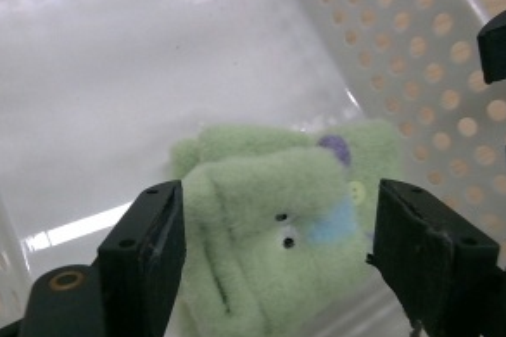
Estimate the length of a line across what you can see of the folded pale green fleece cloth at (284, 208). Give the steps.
True size ≈ 8.3 cm
Edges: (283, 128), (288, 336)
Apparent size = √((288 - 283)² + (336 - 128)²) = 208 px
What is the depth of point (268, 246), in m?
0.132
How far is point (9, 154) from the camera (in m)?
0.163
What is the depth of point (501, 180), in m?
0.170
